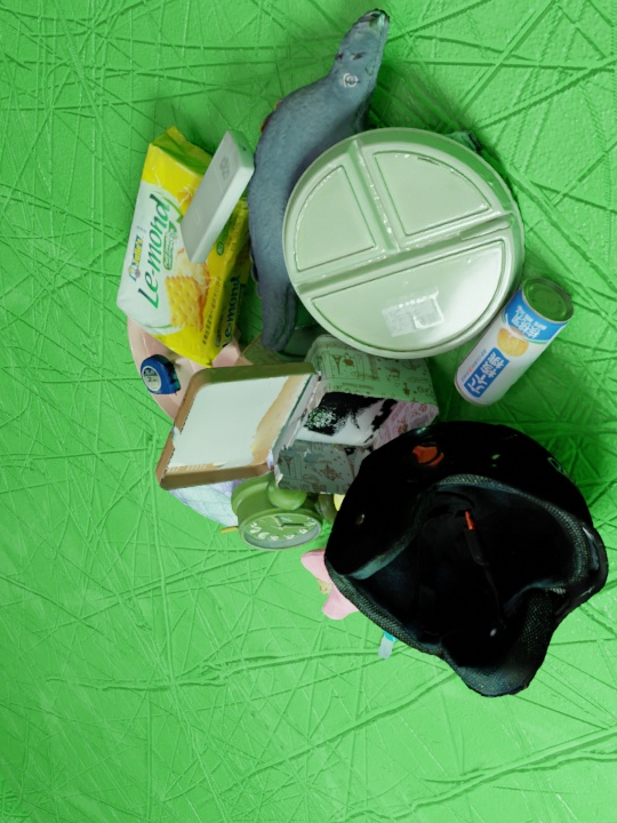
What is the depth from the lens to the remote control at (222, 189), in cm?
108.4
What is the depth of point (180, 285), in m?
1.177
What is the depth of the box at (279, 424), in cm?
108.1
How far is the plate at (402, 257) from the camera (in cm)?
97.7
